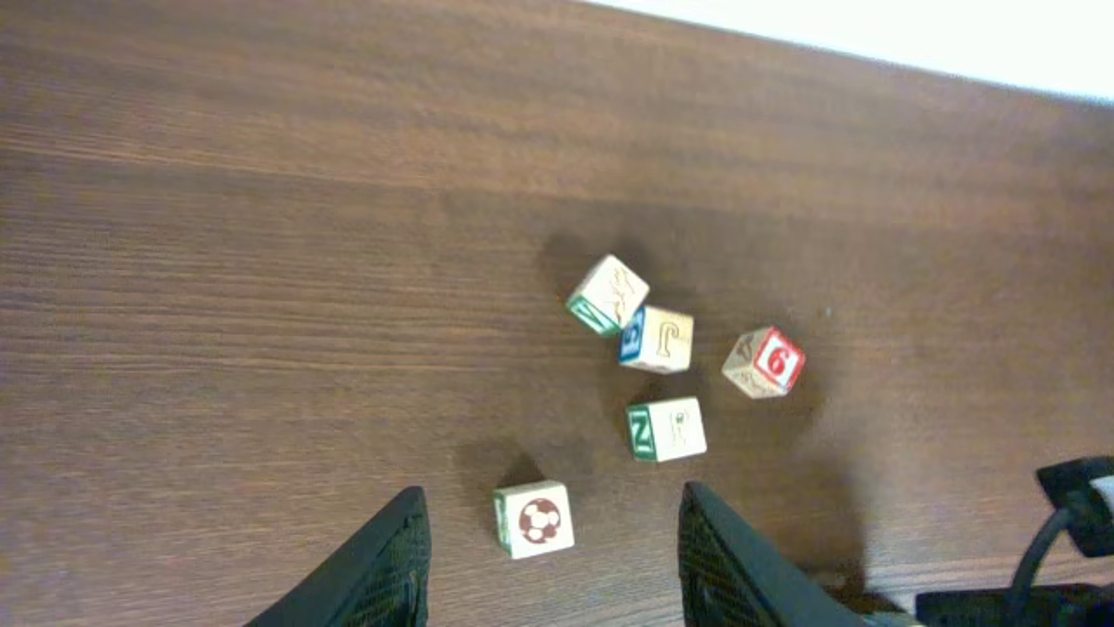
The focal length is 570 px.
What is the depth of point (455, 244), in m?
0.322
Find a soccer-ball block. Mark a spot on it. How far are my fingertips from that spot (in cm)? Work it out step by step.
Where the fingertips would meet: pixel (553, 515), depth: about 9.5 cm
Soccer-ball block: pixel (531, 505), depth: about 27.2 cm
Ahead = object depth - fingertip depth = 27.2 - 9.5 = 17.7 cm
Right of the fingertips: about -1.2 cm
Down from the fingertips: about 5.8 cm
Straight-line distance = sqrt(ahead^2 + right^2 + down^2) = sqrt(17.7^2 + (-1.2)^2 + 5.8^2) = 18.7 cm
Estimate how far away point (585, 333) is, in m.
0.334
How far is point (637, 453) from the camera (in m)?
0.320
